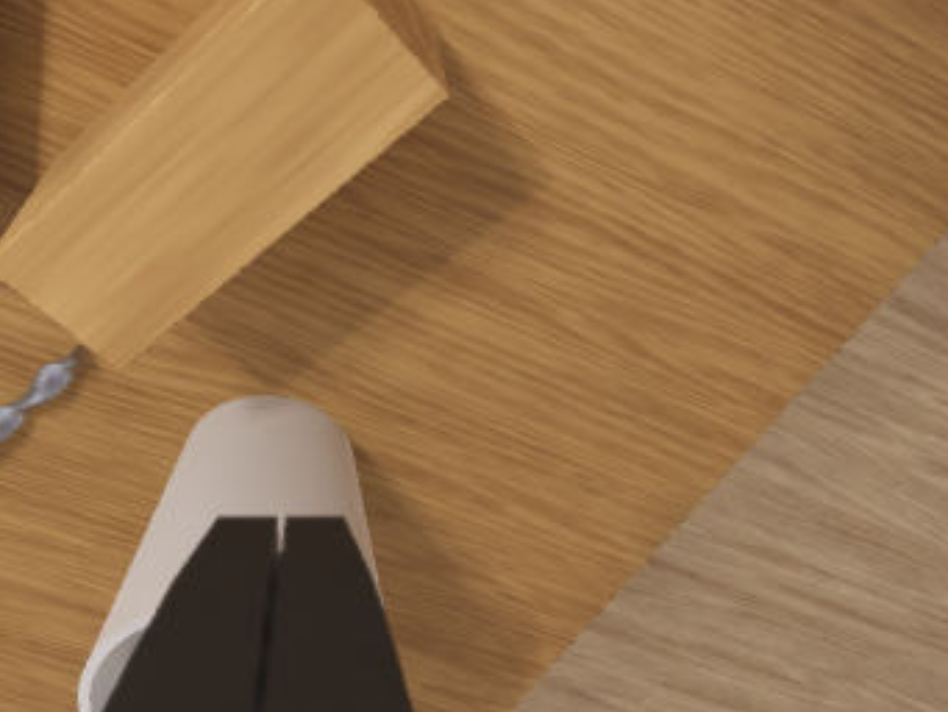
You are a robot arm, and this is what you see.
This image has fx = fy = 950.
How far forward along the gripper's axis does the block located at column 226, row 140 sit relative to the gripper's fingertips? 4.6 inches
How far should you strafe to line up with the block located at column 226, row 140? Left: 0.8 inches
